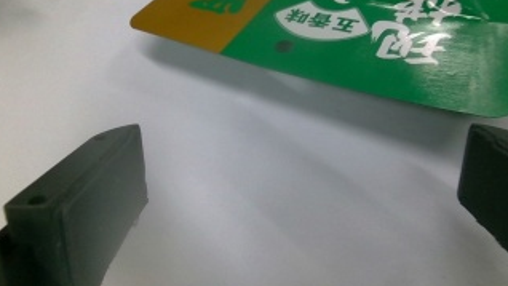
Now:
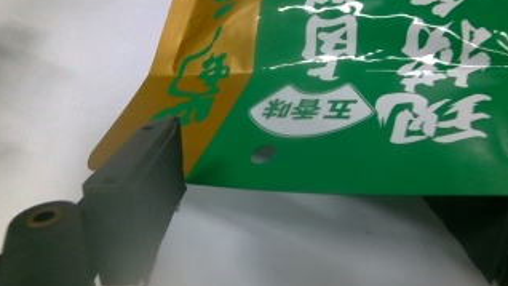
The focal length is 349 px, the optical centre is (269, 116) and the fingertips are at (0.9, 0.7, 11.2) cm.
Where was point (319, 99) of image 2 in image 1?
[331, 15]
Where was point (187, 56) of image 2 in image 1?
out of view
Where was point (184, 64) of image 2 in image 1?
out of view
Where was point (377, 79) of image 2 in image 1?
[378, 8]
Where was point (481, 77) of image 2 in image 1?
[451, 21]
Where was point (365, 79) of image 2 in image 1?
[368, 7]
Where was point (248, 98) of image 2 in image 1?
[275, 4]
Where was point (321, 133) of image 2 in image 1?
[328, 39]
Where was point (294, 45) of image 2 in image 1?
out of view
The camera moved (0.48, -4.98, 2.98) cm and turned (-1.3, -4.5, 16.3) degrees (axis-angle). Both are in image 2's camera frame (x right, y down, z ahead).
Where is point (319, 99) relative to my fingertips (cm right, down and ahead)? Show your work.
Match in image 1: (331, 15)
Lens distortion: small
With the camera's turn undone = (331, 15) rotated by (1.3, 4.5, -16.3) degrees = (327, -13)
Parallax in y = -13 − 99 = -112 px
Pixels from centre = -13 − 116 = -129 px
Depth = (focal length × move down − pixels from centre × move ahead) ÷ parallax = (349 × (-4.98) − (-129) × 2.98) ÷ (-112) = (-1738.02 − (-384.42)) ÷ (-112) = -1353.6 ÷ (-112) = 12.1 cm
Right of the camera = (x − centre x) × depth ÷ focal length = (319 − 269) × 12.1 ÷ 349 = 1.7 cm
Down from the camera = (y − centre y) × depth ÷ focal length = (99 − 116) × 12.1 ÷ 349 = -0.6 cm
From the fingertips = (right, down, depth) − fingertips = (1.7, -0.6, 12.1) − (0.9, 0.7, 11.2) = (0.8, -1.3, 0.9) cm
Between the fingers? maybe
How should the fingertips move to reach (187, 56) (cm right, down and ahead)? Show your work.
Match in image 1: out of view, so can't triangulate
Depth by eye ≈ 14.7 cm
Right of the camera = (x − centre x) × depth ÷ focal length = (187 − 269) × 14.7 ÷ 349 = -3.5 cm
Down from the camera = (y − centre y) × depth ÷ focal length = (56 − 116) × 14.7 ÷ 349 = -2.5 cm
From the fingertips = (right, down, depth) − fingertips = (-3.5, -2.5, 14.7) − (0.9, 0.7, 11.2) = (-4.4, -3.2, 3.5) cm
Between the fingers? no
